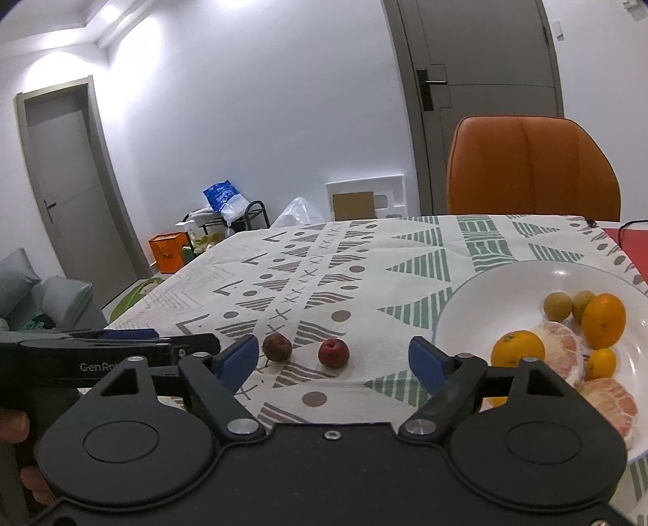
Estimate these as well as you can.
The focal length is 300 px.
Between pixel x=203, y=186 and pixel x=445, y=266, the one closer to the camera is pixel x=445, y=266.
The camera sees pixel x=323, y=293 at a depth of 13.0 in.
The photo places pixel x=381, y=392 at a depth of 8.1 in.
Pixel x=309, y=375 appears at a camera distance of 9.4 in.
